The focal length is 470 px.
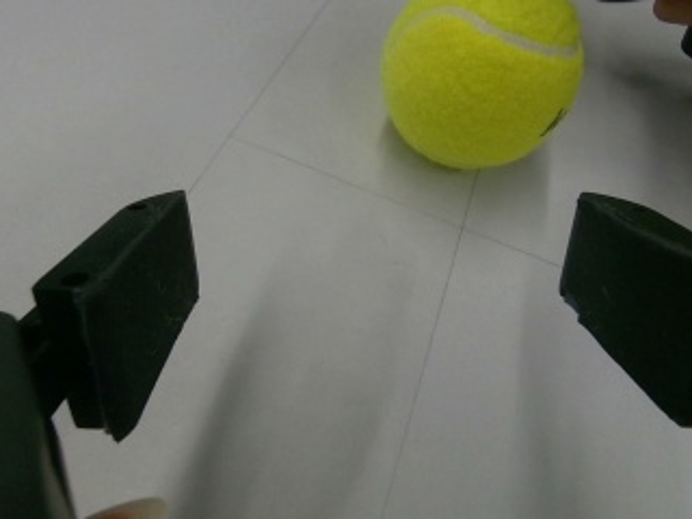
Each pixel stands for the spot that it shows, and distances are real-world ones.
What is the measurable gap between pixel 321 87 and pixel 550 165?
0.10 metres

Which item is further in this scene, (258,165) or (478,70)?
(258,165)

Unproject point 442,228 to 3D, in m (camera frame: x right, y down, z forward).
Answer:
(0.035, -0.011, 0.169)

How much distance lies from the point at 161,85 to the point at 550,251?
6.36 inches

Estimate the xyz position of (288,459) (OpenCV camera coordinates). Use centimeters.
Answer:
(-1.5, 5.2, 12.0)

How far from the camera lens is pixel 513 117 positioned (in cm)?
13.9

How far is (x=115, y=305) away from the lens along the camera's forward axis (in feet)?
0.21

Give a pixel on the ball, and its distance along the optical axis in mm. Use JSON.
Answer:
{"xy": [483, 76], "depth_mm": 133}

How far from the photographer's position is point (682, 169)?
0.695 feet

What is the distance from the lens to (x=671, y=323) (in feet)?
0.22

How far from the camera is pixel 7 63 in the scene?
17.4 cm

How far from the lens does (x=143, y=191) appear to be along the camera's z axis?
0.508ft

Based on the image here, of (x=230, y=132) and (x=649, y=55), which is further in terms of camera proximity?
(x=649, y=55)

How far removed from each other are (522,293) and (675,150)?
12.8 centimetres

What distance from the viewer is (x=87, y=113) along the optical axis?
0.17 metres

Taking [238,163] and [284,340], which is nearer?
[284,340]

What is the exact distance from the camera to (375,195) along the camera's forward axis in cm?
17.1

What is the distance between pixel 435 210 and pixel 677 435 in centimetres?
10.4
